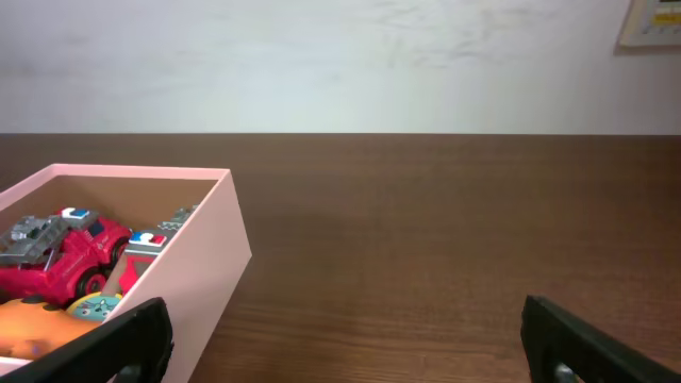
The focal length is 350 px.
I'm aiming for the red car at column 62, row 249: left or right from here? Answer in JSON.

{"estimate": "left"}

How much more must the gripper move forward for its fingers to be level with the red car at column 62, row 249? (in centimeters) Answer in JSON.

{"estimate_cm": 17.1}

